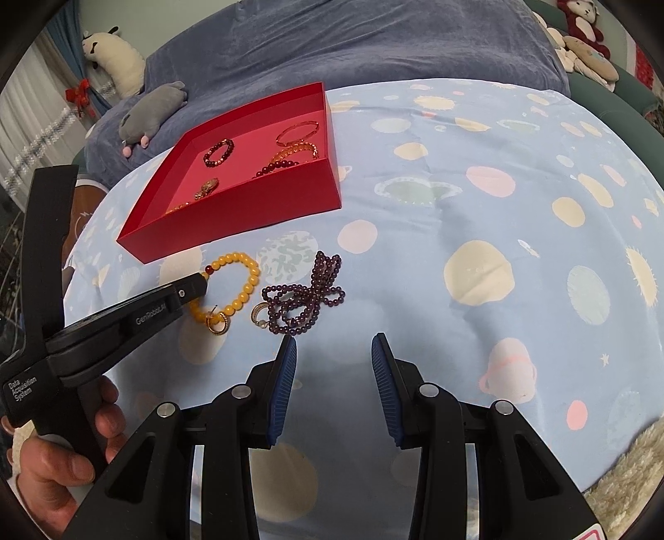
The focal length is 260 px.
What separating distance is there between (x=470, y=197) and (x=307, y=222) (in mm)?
135

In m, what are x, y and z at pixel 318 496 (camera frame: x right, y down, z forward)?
(-0.008, 0.117, 0.102)

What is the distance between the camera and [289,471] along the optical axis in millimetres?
113

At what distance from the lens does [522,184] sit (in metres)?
0.177

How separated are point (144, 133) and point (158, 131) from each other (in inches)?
2.73

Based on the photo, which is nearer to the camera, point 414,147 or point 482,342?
point 482,342

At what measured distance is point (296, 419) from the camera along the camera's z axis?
0.424 feet

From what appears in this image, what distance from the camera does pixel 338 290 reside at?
16.3 cm

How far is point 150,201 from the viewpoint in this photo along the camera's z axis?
0.258 m

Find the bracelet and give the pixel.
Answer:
[248,283]

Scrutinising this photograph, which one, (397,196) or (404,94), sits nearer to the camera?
(397,196)

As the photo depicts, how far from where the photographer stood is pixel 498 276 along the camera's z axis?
0.426 feet

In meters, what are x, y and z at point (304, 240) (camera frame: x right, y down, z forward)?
(-0.022, -0.030, 0.194)

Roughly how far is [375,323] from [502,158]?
0.216m

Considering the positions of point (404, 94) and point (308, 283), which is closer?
point (308, 283)

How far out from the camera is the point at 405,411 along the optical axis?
6.9 cm

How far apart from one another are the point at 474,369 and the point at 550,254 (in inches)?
4.39

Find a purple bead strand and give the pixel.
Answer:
[307,295]

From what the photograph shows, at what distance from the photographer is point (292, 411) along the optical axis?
0.132 meters
